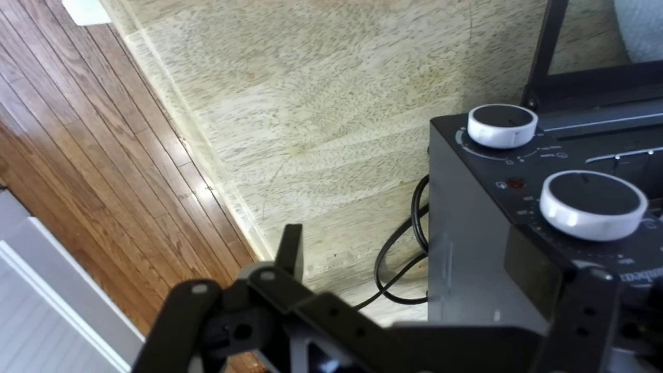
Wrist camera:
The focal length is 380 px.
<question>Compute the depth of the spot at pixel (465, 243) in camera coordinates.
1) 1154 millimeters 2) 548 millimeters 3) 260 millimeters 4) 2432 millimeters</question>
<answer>3</answer>
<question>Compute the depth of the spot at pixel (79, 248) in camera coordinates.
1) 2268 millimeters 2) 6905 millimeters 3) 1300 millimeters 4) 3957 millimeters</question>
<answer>3</answer>
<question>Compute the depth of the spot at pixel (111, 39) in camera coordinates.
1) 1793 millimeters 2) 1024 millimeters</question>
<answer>2</answer>
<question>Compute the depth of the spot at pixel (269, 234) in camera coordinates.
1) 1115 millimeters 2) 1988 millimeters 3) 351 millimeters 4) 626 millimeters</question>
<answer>3</answer>
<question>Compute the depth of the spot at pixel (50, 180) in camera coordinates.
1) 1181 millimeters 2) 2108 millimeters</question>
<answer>1</answer>
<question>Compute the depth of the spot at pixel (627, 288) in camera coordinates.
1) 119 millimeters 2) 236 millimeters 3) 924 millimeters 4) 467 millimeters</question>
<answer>1</answer>
